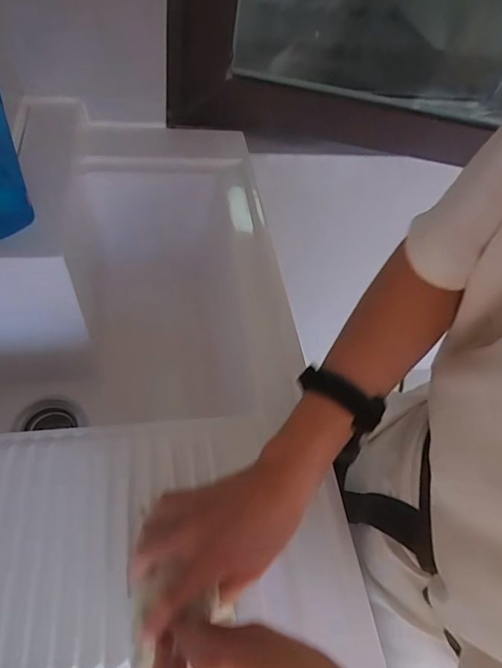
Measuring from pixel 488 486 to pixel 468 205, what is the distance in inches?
7.33

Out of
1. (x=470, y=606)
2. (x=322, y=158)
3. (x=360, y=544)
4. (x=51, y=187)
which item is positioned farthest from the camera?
(x=322, y=158)

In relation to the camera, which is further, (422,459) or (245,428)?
(245,428)

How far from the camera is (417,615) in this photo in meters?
0.373

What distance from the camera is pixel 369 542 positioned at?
0.438 meters

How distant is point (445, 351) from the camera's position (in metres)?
0.401

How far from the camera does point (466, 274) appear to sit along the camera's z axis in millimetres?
362

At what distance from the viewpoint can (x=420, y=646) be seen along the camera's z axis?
0.385m

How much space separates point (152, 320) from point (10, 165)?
1.239 feet

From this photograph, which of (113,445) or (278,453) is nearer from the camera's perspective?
(278,453)

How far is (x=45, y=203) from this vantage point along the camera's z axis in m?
0.695

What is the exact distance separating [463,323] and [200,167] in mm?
539

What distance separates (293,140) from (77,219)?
445mm

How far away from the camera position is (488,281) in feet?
1.139

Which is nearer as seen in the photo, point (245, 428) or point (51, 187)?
point (245, 428)

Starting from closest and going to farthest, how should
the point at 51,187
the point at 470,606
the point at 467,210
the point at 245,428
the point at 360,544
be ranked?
1. the point at 470,606
2. the point at 467,210
3. the point at 360,544
4. the point at 245,428
5. the point at 51,187

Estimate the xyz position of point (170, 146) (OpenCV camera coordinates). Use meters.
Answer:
(-0.151, -0.341, 0.811)

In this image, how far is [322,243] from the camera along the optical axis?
1.028 meters

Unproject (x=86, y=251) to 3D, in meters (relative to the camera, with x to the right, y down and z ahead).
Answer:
(-0.291, -0.145, 0.757)

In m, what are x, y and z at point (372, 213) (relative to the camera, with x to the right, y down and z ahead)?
(0.256, -0.260, 1.000)

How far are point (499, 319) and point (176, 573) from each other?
308mm

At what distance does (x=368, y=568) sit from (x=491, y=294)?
0.281 m

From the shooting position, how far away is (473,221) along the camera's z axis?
0.326m
